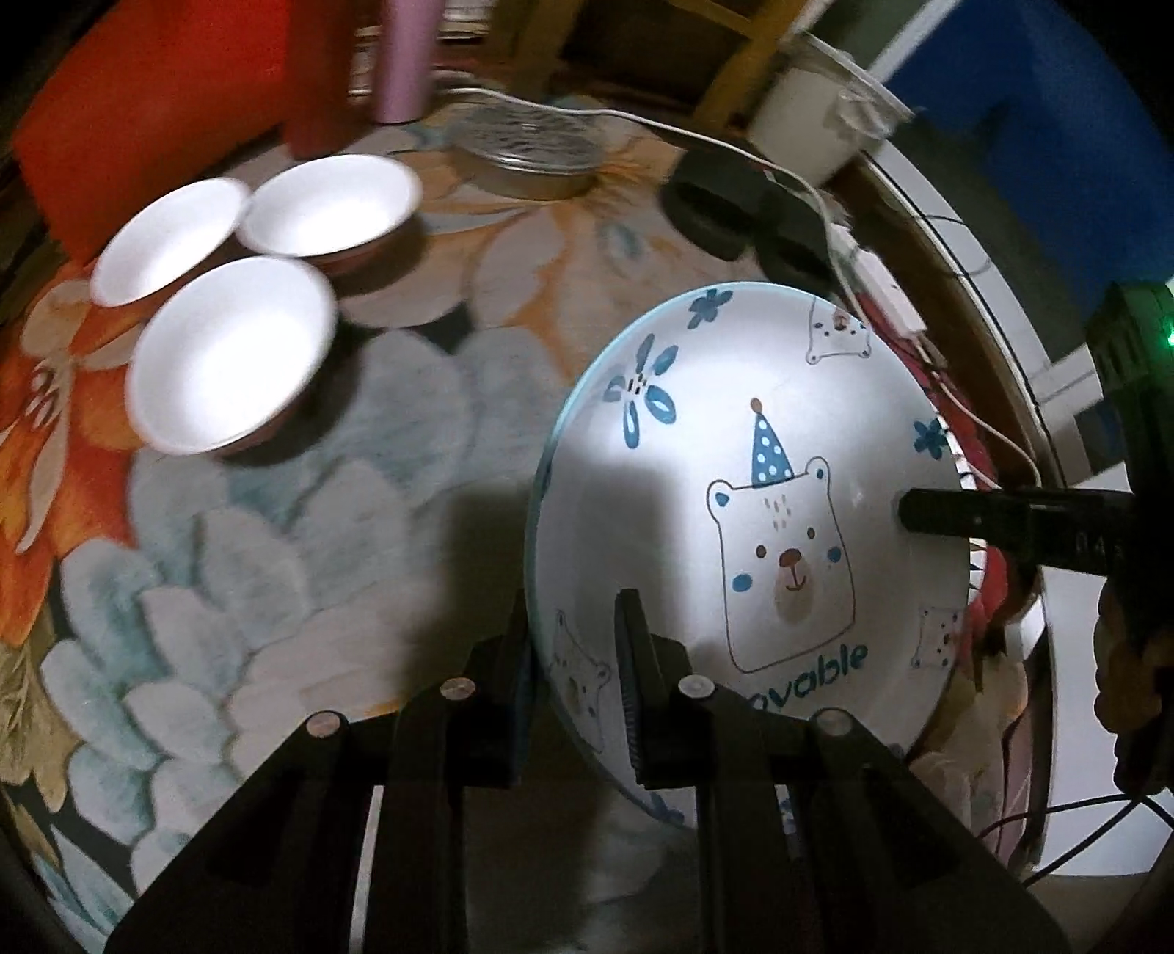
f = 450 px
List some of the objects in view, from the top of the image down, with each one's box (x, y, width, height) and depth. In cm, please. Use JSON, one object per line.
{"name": "black plastic object", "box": [660, 150, 111, 111], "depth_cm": 34.1}
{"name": "white bowl", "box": [238, 154, 184, 106], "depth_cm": 21.6}
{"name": "black plastic object", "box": [754, 186, 83, 113], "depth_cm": 35.3}
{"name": "white power strip", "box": [830, 225, 97, 116], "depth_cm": 44.1}

